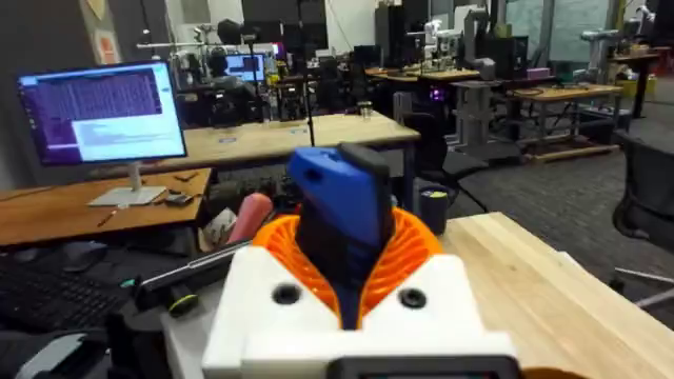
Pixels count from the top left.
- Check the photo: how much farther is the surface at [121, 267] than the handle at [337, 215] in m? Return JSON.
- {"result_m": 0.73}
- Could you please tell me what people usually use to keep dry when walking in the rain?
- An umbrella or a raincoat
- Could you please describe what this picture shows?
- A white gripper with orange ribbed fingers holds a blue and black object in a room with wooden tables, monitors, and robotic equipment.
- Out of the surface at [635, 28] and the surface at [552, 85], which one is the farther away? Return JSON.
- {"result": "surface at [635, 28]"}
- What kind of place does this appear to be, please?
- A robotics lab or workshop
